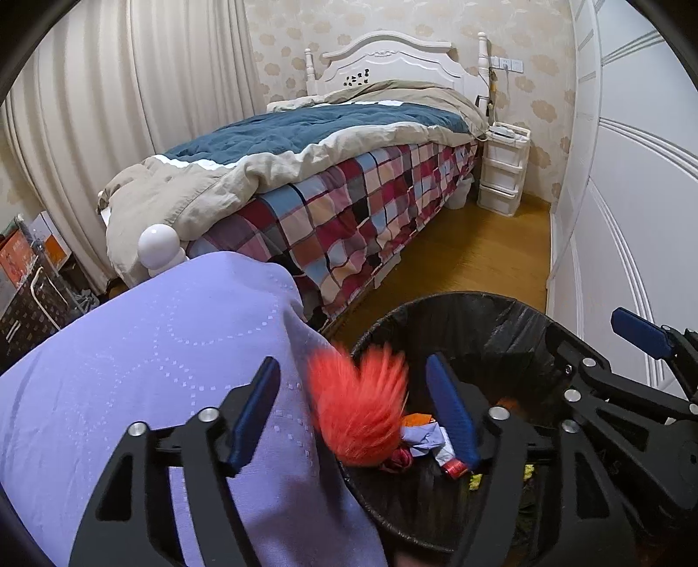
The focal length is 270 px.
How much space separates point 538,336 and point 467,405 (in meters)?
0.240

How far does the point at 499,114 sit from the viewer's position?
4.324ft

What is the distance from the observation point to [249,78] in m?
1.605

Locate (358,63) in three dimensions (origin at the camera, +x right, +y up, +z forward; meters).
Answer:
(0.050, 1.850, 1.553)

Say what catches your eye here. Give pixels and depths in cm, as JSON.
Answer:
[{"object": "lilac cloth", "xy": [130, 370], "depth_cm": 15.8}]

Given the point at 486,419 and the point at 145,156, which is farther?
the point at 145,156

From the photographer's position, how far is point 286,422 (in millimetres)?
144

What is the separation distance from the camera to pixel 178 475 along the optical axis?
0.336 feet

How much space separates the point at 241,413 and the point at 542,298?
1.263 m

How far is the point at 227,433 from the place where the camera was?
6.4 centimetres

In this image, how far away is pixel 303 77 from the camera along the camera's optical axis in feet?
6.048

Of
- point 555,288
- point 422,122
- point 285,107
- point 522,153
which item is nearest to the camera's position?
point 422,122

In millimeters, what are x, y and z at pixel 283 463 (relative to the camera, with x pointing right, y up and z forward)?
(-37, -92, 119)

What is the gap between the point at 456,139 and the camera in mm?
979

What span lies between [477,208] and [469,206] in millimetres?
56

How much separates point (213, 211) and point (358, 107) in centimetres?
124.8

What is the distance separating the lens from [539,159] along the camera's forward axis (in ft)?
4.394

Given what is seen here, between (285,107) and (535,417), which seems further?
(285,107)
